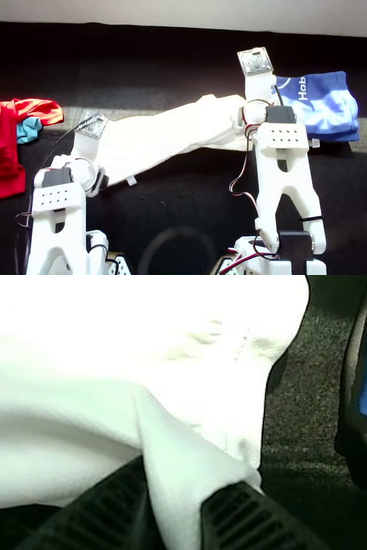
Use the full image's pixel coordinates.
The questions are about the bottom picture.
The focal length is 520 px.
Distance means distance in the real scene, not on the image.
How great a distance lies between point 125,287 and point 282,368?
88 mm

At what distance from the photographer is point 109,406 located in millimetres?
144

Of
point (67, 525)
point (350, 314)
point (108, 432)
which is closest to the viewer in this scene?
point (67, 525)

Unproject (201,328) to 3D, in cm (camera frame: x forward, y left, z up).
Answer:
(17.0, -0.6, 2.8)

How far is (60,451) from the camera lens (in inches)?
5.84

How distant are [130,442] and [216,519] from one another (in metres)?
0.04

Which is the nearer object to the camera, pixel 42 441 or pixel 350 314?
pixel 42 441

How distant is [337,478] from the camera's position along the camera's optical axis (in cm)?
23.0

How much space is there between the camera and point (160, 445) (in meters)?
0.13

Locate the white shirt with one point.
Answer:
[44,339]

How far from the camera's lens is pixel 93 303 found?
0.17 m

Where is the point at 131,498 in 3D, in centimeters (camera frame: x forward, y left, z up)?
(11.4, 1.1, -1.8)

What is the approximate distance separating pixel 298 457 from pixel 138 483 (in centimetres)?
12.6

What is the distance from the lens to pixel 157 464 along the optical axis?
0.12m

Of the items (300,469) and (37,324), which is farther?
(300,469)

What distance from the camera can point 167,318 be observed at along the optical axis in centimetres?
16.9

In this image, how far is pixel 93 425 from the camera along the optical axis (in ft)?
0.46

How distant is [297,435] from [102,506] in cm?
13.8
